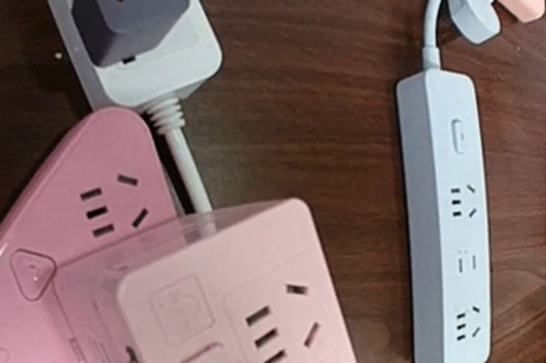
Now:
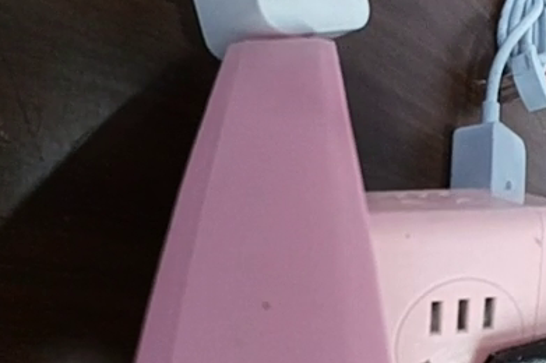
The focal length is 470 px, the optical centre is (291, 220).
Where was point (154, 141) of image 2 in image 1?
hidden
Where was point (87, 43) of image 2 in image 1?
[46, 131]
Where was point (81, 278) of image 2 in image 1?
hidden
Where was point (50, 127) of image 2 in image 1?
hidden
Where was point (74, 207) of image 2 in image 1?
hidden
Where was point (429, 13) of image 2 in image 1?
out of view
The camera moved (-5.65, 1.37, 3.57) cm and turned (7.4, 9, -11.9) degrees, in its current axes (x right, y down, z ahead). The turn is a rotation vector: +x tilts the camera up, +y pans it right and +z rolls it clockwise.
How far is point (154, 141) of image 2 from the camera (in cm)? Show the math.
Match in image 1: hidden, so can't triangulate
Estimated depth ≈ 13.3 cm
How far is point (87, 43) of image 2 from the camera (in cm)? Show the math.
Match in image 1: (46, 131)
Lens distortion: too large to triangulate
Estimated depth ≈ 11.8 cm
